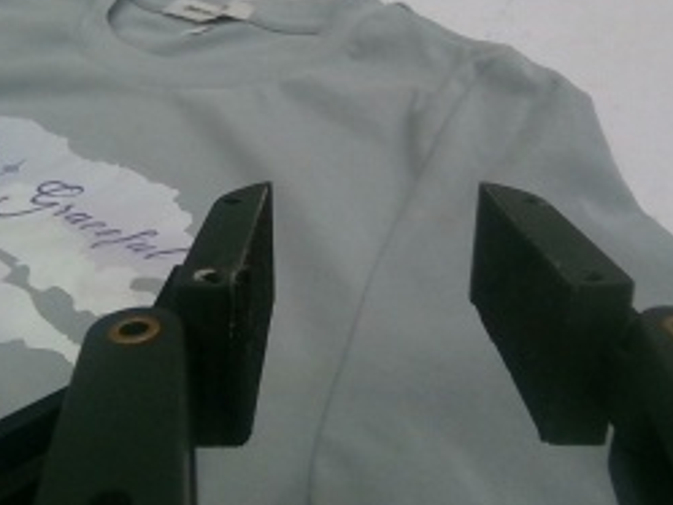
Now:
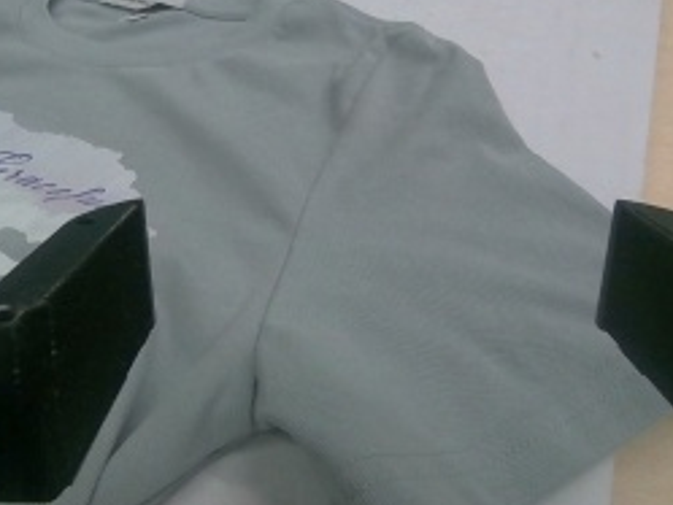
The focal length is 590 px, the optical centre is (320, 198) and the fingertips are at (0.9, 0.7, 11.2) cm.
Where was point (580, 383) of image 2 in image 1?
out of view
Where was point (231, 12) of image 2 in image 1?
[301, 25]
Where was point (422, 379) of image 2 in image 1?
out of view
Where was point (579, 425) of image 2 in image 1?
out of view
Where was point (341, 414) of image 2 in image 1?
out of view
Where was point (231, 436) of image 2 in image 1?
out of view
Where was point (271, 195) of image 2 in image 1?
[337, 255]
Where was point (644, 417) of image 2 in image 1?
out of view
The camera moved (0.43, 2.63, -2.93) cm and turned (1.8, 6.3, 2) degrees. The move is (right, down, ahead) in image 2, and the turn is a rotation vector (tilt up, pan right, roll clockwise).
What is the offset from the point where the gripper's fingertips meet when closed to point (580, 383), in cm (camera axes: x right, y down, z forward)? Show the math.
Match in image 1: out of view, so can't triangulate
Depth ≈ 15.9 cm
Right of the camera = (x - centre x) · depth / focal length = (580 - 320) · 15.9 / 590 = 7.0 cm
Down from the camera = (y - centre y) · depth / focal length = (383 - 198) · 15.9 / 590 = 5.0 cm
Offset = (right, down, depth) - fingertips = (7.0, 5.0, 15.9) - (0.9, 0.7, 11.2) = (6.1, 4.3, 4.7) cm
Between the fingers? no
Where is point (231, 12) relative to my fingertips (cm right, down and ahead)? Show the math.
Match in image 1: (301, 25)
Lens distortion: small
Corrected for the turn = (301, 25) rotated by (-1.8, -6.3, -2) degrees = (230, 45)
Shift in y = 45 - 12 = 33 px
Pixels from centre = 45 - 198 = -153 px
Depth = (focal length · move down - pixels from centre · move ahead) / shift = (590 · 2.63 - (-153) · (-2.93)) / 33 = (1551.7 - 448.29) / 33 = 1103.41 / 33 = 33.4 cm
Right of the camera = (x - centre x) · depth / focal length = (231 - 320) · 33.4 / 590 = -5.0 cm
Down from the camera = (y - centre y) · depth / focal length = (12 - 198) · 33.4 / 590 = -10.5 cm
Offset = (right, down, depth) - fingertips = (-5.0, -10.5, 33.4) - (0.9, 0.7, 11.2) = (-5.9, -11.2, 22.2) cm
Between the fingers? no
